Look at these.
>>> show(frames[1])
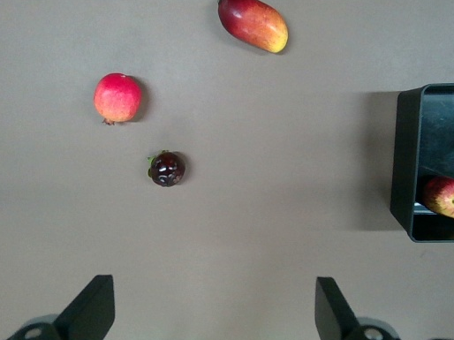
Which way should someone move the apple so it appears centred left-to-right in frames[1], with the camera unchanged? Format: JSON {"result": "left"}
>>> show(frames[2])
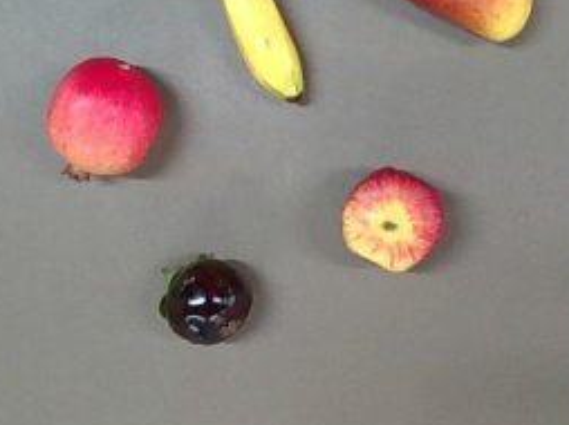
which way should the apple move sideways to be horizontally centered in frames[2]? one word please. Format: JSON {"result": "left"}
